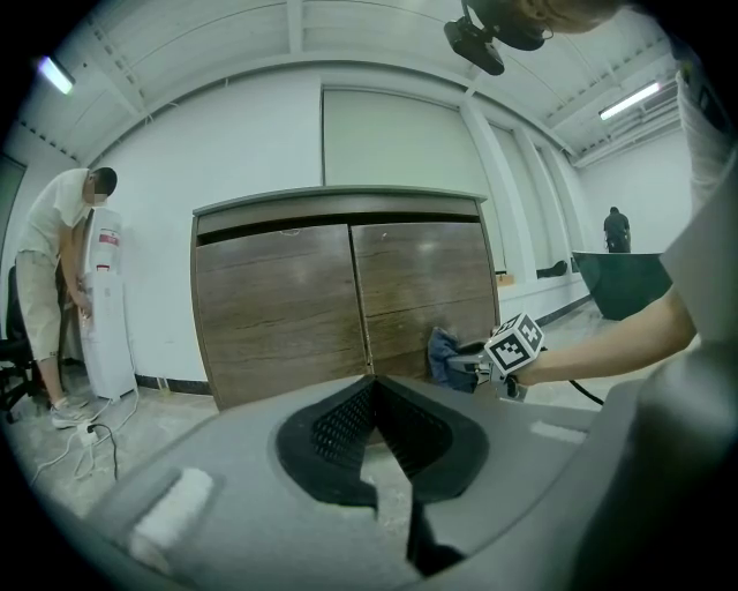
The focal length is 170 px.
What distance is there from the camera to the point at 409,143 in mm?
1142

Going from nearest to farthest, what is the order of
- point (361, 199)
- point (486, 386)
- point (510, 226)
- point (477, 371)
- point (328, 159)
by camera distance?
point (477, 371), point (361, 199), point (486, 386), point (328, 159), point (510, 226)

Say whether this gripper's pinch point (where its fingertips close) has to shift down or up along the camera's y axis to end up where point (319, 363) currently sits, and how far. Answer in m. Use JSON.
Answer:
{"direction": "down", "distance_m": 0.096}

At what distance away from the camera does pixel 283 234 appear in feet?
1.097

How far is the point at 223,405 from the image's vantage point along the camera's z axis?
0.289 meters

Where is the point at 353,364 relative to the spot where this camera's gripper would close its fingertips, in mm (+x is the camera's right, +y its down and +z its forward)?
(-44, 101, 243)

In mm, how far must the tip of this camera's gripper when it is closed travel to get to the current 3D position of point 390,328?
263

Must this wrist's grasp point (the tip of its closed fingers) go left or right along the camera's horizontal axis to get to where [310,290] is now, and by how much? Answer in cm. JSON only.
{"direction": "left", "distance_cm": 12.9}

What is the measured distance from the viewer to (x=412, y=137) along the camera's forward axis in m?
1.149

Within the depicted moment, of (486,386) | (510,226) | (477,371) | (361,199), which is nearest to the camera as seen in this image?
(477,371)

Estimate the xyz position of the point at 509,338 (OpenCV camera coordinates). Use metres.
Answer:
(0.222, 0.075, 0.230)

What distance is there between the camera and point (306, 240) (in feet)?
1.127

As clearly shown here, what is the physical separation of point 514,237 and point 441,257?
135.3 centimetres

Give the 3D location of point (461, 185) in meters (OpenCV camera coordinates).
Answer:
(0.759, -0.887, 1.215)

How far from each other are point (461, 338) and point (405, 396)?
38.8cm

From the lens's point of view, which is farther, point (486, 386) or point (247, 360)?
point (486, 386)

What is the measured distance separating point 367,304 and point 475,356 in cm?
24.6

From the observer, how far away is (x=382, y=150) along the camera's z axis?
1.100 metres

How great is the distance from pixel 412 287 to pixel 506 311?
1115mm

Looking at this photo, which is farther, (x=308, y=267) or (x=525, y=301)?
(x=525, y=301)

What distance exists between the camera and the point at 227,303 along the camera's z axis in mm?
305

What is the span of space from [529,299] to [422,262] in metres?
1.375

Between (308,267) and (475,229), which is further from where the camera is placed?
(475,229)

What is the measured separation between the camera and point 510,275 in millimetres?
1190

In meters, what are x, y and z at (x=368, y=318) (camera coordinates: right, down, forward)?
(-0.004, 0.055, 0.362)

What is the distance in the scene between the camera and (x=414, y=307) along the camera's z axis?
0.381 metres

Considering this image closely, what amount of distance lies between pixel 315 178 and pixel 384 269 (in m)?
0.845
